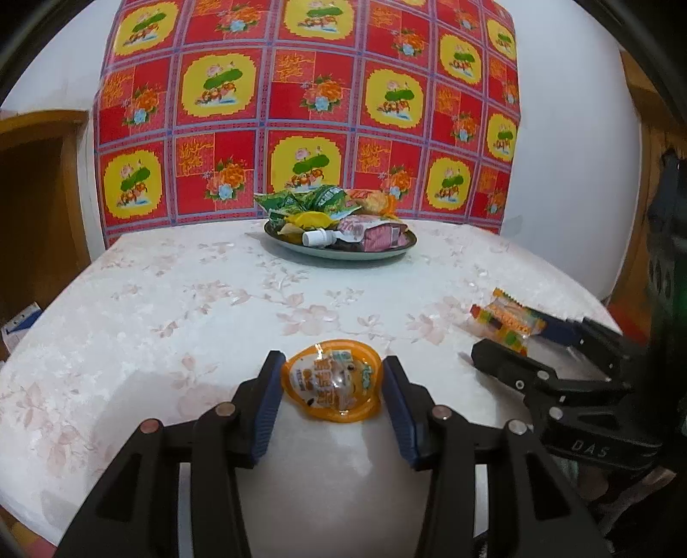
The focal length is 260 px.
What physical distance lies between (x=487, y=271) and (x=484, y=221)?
0.37m

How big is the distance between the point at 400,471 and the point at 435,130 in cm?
52.4

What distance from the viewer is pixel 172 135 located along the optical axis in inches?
11.57

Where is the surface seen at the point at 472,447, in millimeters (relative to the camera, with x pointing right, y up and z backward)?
(38, -43, -55)

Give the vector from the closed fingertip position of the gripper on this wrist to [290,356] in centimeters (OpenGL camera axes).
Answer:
(-2.3, 0.0, -0.7)

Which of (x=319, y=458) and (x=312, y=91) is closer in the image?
(x=319, y=458)

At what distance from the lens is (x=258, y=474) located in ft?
0.26

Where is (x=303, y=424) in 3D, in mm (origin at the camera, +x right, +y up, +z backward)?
(-12, -56, -101)

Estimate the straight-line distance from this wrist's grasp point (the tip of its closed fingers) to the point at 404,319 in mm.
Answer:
70

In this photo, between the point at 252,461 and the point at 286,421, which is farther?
the point at 286,421

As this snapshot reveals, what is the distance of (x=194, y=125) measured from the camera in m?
0.30

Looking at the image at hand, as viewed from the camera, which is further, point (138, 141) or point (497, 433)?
point (138, 141)

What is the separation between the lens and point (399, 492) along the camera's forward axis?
75 mm

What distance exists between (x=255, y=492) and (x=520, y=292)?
0.28 m

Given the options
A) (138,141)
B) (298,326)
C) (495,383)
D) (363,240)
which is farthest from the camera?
(138,141)

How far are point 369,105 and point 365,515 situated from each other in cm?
49.0

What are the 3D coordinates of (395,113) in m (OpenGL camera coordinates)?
(0.110, 0.314, -0.373)

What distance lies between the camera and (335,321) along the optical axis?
6.64 inches

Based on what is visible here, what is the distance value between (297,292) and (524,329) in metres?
0.17

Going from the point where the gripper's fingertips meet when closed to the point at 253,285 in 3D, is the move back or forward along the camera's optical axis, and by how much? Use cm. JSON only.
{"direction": "forward", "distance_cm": 7.2}

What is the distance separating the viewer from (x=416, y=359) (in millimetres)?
142

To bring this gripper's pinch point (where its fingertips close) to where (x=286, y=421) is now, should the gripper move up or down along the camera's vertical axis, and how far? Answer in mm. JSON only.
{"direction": "down", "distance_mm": 20}

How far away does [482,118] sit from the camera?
1.323 feet

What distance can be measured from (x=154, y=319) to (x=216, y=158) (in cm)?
30.0

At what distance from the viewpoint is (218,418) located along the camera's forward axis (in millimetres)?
68

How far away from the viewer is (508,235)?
0.60m

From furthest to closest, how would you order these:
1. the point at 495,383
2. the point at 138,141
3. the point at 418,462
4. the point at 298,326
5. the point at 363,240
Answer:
the point at 138,141 > the point at 363,240 > the point at 298,326 > the point at 495,383 > the point at 418,462
